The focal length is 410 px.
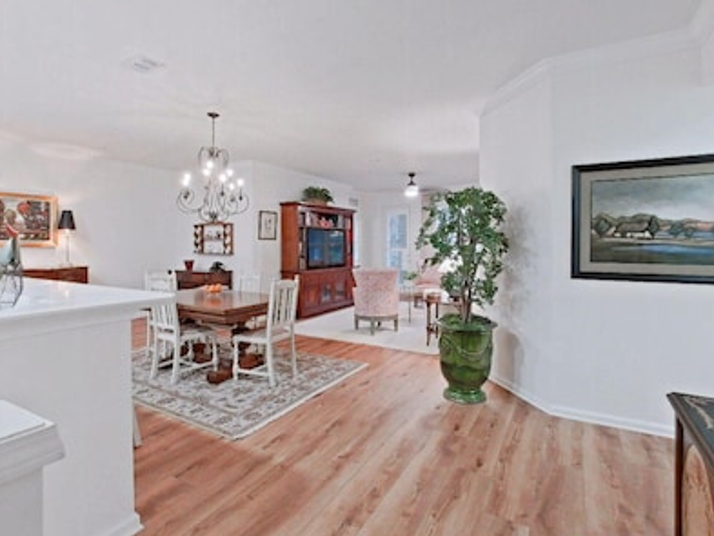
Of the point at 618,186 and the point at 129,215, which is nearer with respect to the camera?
the point at 618,186

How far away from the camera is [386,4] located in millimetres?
2136

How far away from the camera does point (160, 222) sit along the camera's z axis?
6.95m

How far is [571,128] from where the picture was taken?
2800 millimetres

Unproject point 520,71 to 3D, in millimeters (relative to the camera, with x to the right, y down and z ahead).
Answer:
(1234, -1483, 2984)

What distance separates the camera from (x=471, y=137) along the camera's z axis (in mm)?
4775

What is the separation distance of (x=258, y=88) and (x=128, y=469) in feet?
9.05

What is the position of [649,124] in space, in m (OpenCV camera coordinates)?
(1.89, -0.93, 2.55)

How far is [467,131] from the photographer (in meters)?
4.55

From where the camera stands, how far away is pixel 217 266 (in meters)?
6.49

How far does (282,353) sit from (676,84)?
4.11m

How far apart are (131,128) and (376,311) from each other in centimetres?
367

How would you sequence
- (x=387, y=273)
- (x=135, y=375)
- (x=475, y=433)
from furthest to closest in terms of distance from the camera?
(x=387, y=273)
(x=135, y=375)
(x=475, y=433)

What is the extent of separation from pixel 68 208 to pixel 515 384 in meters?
6.10

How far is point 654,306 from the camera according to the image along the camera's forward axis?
2.62 meters

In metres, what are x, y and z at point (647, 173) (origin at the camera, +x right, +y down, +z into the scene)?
(1.86, -0.61, 2.56)

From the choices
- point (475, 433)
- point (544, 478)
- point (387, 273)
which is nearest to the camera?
point (544, 478)

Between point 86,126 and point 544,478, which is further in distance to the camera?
point 86,126

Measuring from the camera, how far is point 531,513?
6.65ft

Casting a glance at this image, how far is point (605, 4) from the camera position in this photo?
2.14 m

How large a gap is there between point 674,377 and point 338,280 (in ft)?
17.6

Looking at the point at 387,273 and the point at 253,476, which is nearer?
the point at 253,476

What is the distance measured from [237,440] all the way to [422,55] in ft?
9.28
